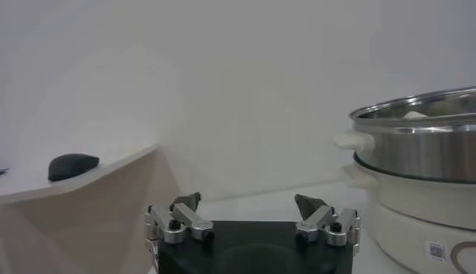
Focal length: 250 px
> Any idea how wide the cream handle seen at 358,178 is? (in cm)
About 3.3 centimetres across.
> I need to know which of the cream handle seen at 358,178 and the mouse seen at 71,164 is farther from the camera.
The mouse is further away.
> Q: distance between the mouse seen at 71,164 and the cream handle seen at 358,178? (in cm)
Straight line: 51.6 centimetres.
